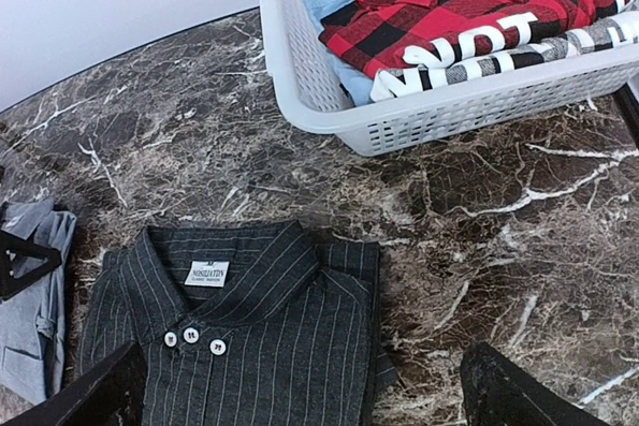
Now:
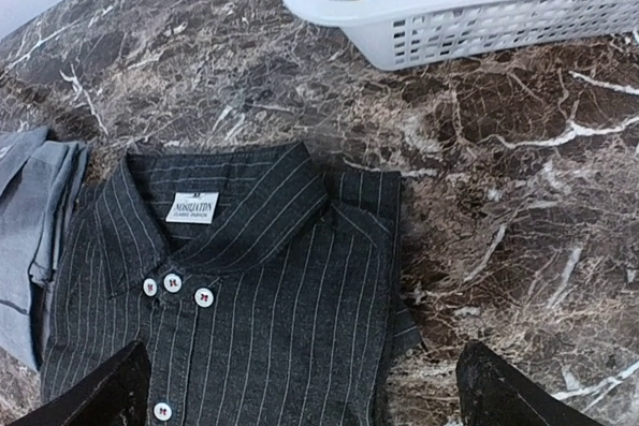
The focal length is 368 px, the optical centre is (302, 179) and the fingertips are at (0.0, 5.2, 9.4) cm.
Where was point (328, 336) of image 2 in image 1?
[321, 377]
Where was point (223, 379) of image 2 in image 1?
[234, 414]
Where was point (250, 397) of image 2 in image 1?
out of view
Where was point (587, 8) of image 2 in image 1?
[534, 92]
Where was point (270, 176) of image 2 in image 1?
[271, 248]
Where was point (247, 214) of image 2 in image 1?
[253, 279]
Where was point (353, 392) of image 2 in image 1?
[344, 422]
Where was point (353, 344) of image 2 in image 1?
[342, 383]
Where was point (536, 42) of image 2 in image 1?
[496, 121]
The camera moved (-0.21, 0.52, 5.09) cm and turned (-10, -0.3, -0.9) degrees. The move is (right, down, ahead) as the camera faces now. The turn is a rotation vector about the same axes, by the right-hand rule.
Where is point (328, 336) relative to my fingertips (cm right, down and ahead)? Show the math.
Match in image 1: (321, 377)
Lens distortion: too large to triangulate
Depth by eye: about 18.8 cm
Right of the camera: about 1.4 cm
Down from the camera: about 8.5 cm
From the fingertips = (right, down, depth) - fingertips = (1.4, 8.5, 18.8) - (0.0, 5.2, 9.4) = (1.4, 3.3, 9.4) cm
Is that point where the fingertips would close? no
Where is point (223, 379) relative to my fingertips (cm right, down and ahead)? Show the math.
Match in image 1: (234, 414)
Lens distortion: too large to triangulate
Depth by eye: about 18.7 cm
Right of the camera: about -4.5 cm
Down from the camera: about 11.5 cm
From the fingertips = (right, down, depth) - fingertips = (-4.5, 11.5, 18.7) - (0.0, 5.2, 9.4) = (-4.5, 6.3, 9.3) cm
Is that point where the fingertips would close? no
